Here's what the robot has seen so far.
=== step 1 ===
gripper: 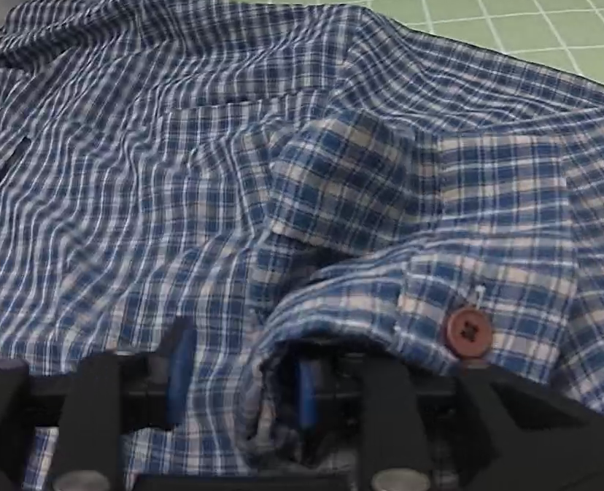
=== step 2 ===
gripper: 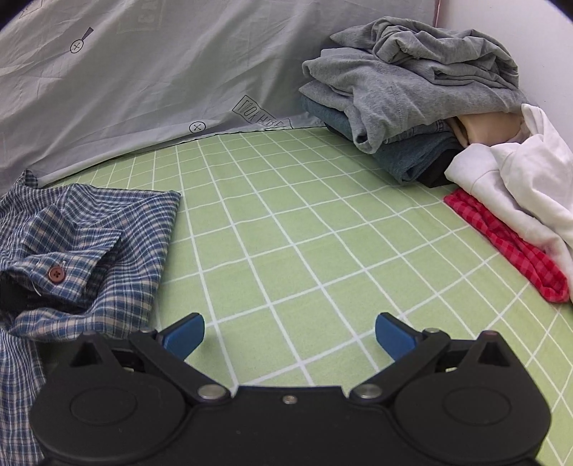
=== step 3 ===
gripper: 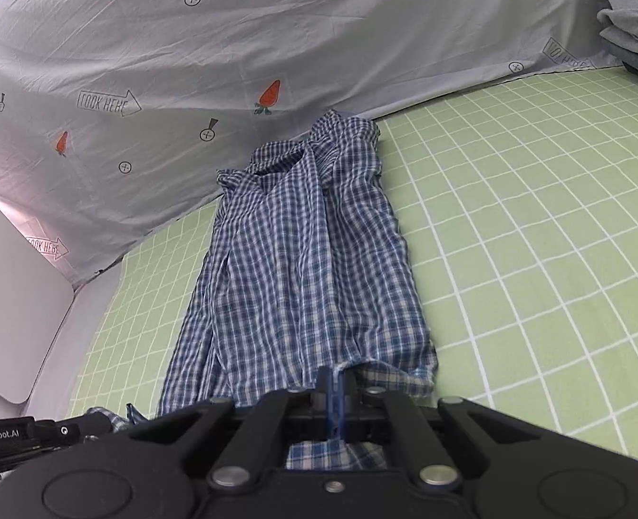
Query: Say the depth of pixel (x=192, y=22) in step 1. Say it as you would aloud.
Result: thirty-three centimetres
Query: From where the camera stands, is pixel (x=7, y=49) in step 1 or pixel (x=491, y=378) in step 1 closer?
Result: pixel (x=491, y=378) in step 1
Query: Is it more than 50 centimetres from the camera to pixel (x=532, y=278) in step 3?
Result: no
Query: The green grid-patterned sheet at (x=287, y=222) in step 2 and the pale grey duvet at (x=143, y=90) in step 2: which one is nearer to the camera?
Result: the green grid-patterned sheet
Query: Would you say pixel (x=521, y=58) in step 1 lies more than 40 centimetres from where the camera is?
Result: no
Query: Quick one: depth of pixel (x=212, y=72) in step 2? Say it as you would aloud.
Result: thirty-six centimetres
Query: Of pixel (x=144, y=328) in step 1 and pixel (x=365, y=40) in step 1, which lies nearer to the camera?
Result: pixel (x=144, y=328) in step 1
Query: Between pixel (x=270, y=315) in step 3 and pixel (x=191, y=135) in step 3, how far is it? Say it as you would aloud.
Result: forty-five centimetres
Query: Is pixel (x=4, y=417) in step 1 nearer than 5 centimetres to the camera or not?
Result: no
